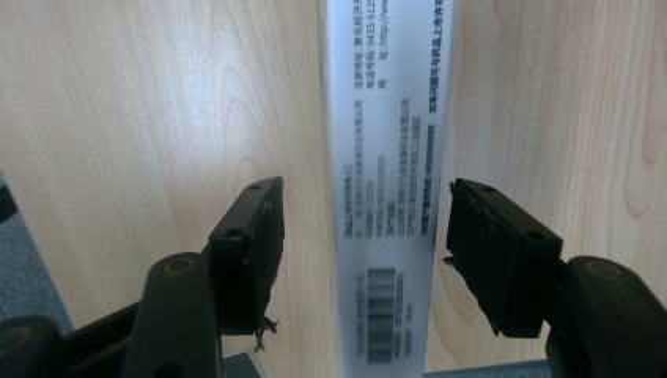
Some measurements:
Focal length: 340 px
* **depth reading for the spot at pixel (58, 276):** 20 cm
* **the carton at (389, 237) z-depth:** 9 cm
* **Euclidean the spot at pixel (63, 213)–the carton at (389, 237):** 19 cm
